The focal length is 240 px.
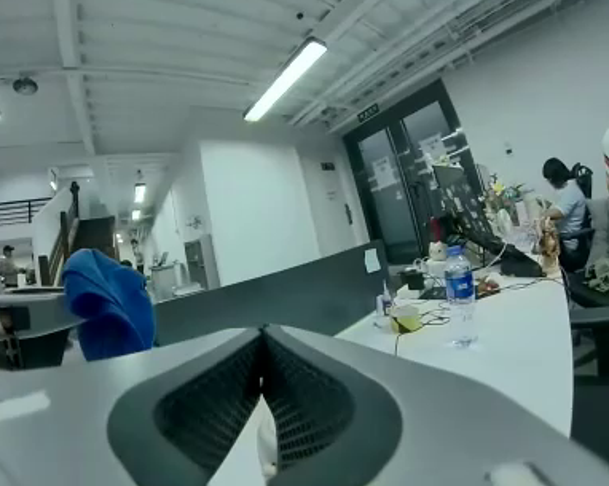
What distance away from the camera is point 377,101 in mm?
2921

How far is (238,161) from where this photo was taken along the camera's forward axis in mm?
2678

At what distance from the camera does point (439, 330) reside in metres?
0.631

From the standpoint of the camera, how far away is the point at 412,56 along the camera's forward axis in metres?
2.361

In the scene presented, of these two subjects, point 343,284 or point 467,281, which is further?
point 343,284

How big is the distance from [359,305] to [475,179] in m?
2.893

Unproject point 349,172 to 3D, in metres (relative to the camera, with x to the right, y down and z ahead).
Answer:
(0.787, -1.167, 3.991)

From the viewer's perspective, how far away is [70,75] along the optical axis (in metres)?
1.069

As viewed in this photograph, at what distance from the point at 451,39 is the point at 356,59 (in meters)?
1.215

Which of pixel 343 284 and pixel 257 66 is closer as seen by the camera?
pixel 343 284

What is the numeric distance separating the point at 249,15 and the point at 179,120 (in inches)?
66.78

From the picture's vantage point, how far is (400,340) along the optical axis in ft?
2.086

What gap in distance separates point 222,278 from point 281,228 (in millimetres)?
949

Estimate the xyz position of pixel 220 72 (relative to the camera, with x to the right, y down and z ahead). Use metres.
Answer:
(-0.809, -1.736, 1.989)

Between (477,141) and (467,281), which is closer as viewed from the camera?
(467,281)

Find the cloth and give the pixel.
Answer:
(110,303)

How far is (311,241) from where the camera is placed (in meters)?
3.240

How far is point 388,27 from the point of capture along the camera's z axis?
1855mm
